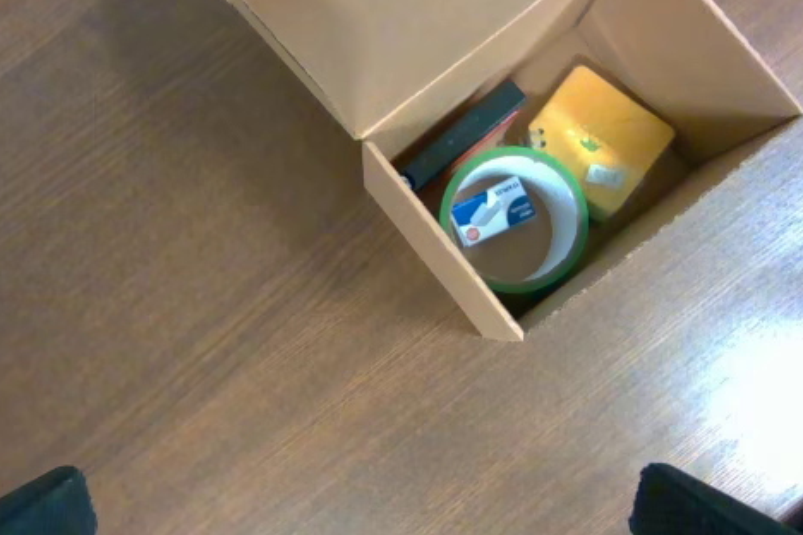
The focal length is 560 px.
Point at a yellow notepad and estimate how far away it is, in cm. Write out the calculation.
Position in the image: (596, 131)
Endpoints: (546, 107), (641, 180)
Size in pixels = √((641 - 546)² + (180 - 107)²) = 120 px
Physical size ≈ 7.8 cm
Distance = focal length · physical size / size in pixels = 560 · 7.8 / 120 = 36.4 cm
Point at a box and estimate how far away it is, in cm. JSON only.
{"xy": [397, 52], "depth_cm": 29.7}
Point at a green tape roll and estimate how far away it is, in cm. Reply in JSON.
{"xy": [549, 182], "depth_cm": 34.8}
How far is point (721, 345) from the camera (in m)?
0.382
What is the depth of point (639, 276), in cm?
38.4
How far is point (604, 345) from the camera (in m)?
0.383
